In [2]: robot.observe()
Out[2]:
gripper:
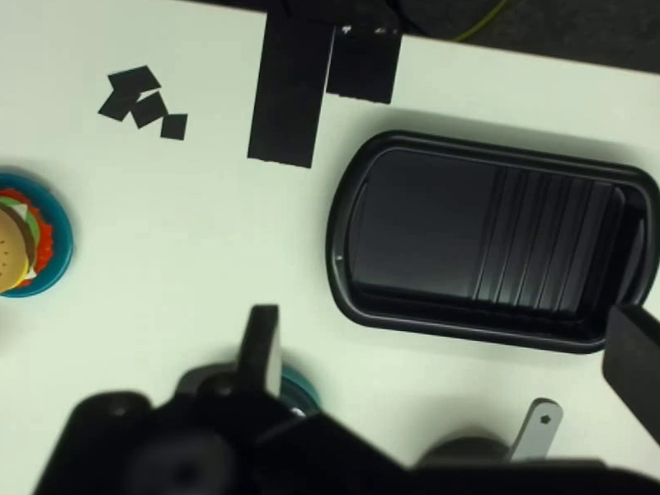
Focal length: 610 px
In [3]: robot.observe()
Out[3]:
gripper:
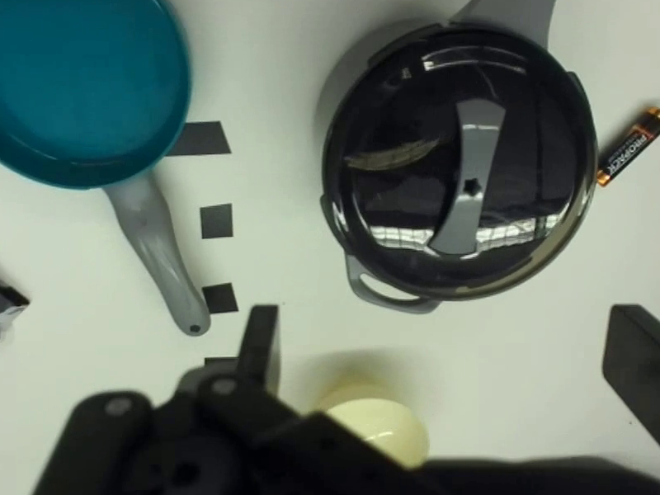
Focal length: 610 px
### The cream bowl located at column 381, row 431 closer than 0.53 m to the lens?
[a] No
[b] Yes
b

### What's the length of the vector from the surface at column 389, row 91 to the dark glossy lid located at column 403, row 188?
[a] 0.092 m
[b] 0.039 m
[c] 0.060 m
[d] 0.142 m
b

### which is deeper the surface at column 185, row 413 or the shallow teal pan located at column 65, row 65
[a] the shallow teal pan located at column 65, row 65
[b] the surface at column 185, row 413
a

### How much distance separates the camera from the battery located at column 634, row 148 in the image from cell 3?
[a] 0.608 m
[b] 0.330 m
b

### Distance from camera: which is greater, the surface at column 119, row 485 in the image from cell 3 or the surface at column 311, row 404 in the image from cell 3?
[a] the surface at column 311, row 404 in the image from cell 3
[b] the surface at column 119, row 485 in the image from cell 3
a

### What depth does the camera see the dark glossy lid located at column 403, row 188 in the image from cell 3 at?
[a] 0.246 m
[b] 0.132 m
a

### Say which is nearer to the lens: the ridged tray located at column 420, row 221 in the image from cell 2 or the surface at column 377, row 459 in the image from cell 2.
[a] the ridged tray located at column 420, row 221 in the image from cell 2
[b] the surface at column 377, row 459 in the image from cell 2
b

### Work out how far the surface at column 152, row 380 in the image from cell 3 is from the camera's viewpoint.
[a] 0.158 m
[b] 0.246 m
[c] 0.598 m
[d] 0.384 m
d

